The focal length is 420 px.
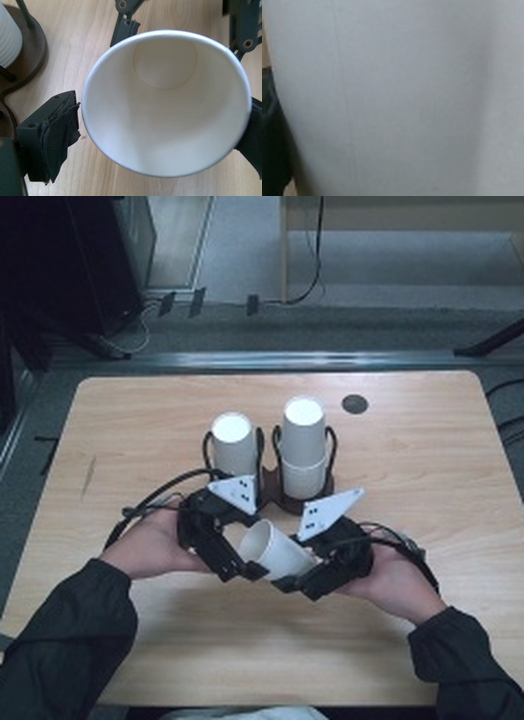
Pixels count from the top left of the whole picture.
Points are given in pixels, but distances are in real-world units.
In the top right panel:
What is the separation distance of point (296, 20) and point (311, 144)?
0.02 meters

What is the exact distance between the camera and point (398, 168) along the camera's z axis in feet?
0.22

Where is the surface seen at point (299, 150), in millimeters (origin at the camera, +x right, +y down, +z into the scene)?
(-17, 10, 78)

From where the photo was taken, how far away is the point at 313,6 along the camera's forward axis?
5.9cm

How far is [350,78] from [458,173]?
0.02 meters

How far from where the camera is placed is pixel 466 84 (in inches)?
2.38

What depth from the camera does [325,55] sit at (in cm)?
6.2

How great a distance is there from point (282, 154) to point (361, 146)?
2.2cm

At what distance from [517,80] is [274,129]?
44mm

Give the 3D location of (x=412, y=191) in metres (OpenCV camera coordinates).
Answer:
(0.003, 0.015, 0.069)

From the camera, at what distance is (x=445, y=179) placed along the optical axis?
0.07 meters

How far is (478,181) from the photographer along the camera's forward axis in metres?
0.07

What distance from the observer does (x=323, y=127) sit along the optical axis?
2.74 inches

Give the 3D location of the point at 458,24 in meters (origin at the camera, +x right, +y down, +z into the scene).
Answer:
(0.009, -0.010, 0.056)

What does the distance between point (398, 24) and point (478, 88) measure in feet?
0.05

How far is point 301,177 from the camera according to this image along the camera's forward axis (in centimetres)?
8.2

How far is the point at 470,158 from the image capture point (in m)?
0.07

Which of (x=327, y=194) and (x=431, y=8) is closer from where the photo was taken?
(x=431, y=8)

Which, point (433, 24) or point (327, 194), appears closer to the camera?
point (433, 24)

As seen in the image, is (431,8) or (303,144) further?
(303,144)
